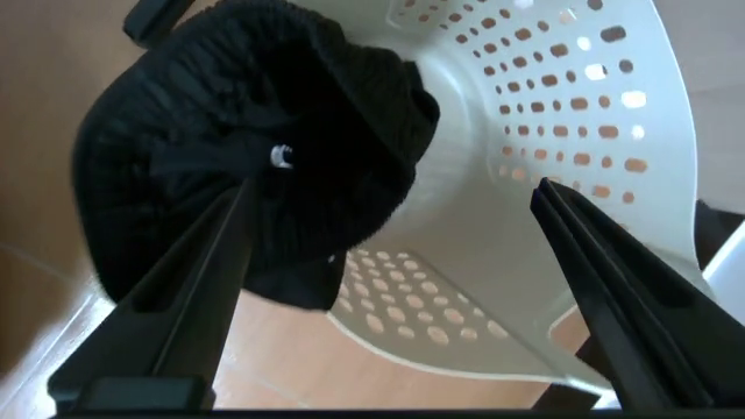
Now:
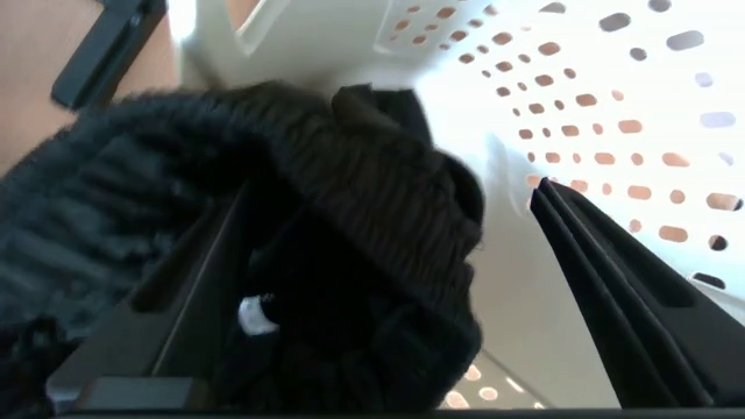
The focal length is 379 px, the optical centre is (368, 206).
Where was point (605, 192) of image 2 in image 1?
[558, 159]
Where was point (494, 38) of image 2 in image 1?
[482, 22]
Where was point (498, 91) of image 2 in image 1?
[486, 70]
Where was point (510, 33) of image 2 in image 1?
[494, 18]
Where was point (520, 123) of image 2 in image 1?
[501, 100]
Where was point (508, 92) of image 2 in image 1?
[493, 71]
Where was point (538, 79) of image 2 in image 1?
[515, 60]
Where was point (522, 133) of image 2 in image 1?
[501, 108]
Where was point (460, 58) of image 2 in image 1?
[457, 38]
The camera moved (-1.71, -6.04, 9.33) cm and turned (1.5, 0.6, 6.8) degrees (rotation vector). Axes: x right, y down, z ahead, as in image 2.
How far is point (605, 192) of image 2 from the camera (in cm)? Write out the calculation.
Match in image 1: (558, 159)
Lens distortion: small
With the camera's turn undone = (558, 159) rotated by (-1.5, -0.6, -6.8) degrees = (546, 148)
Shift in x = 546 − 605 = -59 px
Pixels from centre = 546 − 368 = 178 px
Depth = (focal length × move right − pixels from centre × move ahead) ÷ shift = (379 × (-1.71) − 178 × 9.33) ÷ (-59) = (-648.09 − 1660.74) ÷ (-59) = -2308.83 ÷ (-59) = 39.1 cm
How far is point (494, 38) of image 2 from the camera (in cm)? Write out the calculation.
Match in image 1: (482, 22)
Lens distortion: small
With the camera's turn undone = (482, 22) rotated by (-1.5, -0.6, -6.8) degrees = (455, 23)
Shift in x = 455 − 494 = -39 px
Pixels from centre = 455 − 368 = 87 px
Depth = (focal length × move right − pixels from centre × move ahead) ÷ shift = (379 × (-1.71) − 87 × 9.33) ÷ (-39) = (-648.09 − 811.71) ÷ (-39) = -1459.8 ÷ (-39) = 37.4 cm
